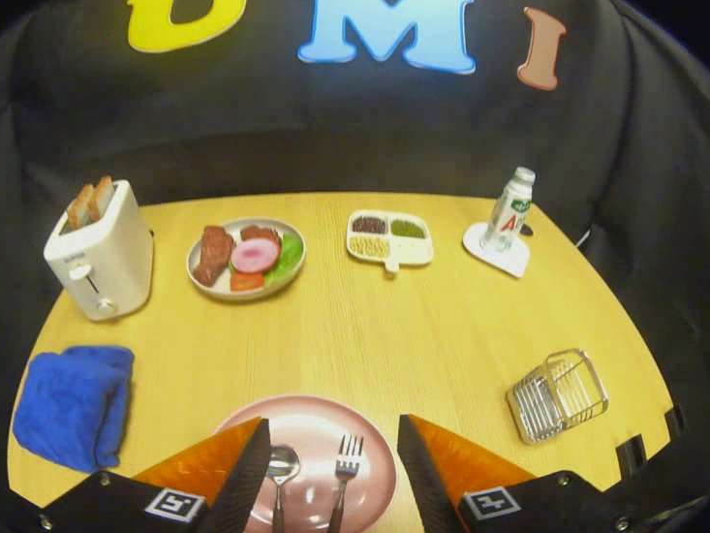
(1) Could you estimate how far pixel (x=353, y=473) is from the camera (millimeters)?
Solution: 260
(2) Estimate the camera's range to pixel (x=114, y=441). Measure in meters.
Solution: 0.225
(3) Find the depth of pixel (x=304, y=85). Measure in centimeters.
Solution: 54.8
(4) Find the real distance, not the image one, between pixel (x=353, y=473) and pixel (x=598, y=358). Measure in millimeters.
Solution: 462
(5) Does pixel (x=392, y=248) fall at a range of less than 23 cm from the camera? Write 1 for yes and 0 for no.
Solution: 0
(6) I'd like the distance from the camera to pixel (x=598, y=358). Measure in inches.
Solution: 16.3
